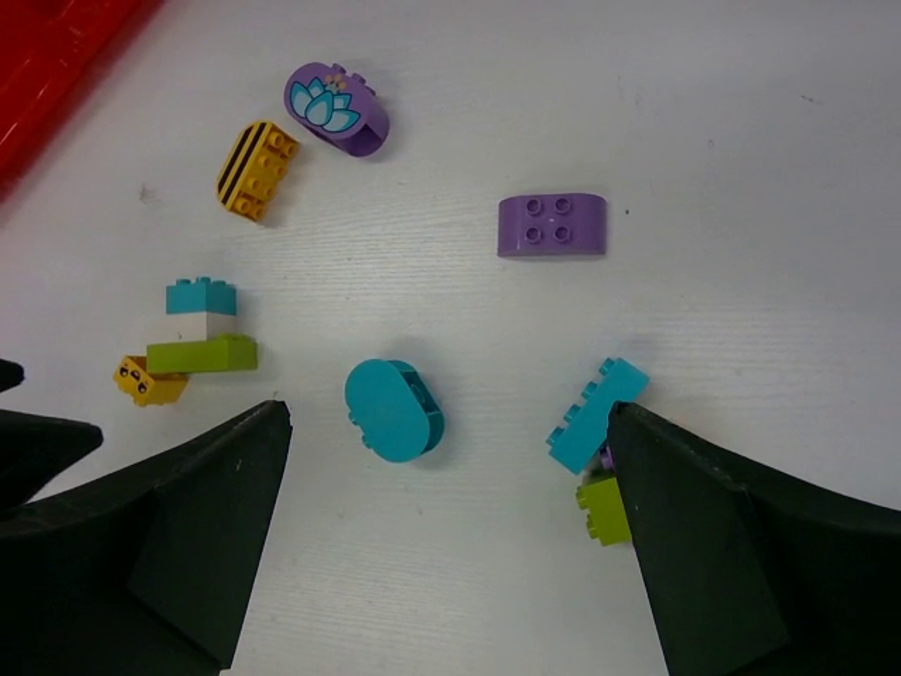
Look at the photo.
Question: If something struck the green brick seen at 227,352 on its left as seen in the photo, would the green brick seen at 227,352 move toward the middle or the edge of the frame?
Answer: the middle

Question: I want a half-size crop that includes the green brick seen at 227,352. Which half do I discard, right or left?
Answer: right

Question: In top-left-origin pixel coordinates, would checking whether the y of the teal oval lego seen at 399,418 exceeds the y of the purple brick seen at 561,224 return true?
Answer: yes

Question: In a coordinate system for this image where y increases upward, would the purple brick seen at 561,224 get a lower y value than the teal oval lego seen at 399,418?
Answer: no

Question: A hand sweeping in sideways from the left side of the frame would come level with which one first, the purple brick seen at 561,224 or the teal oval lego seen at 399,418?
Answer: the teal oval lego

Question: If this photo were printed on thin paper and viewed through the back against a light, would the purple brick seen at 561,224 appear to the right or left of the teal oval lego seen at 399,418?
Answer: left

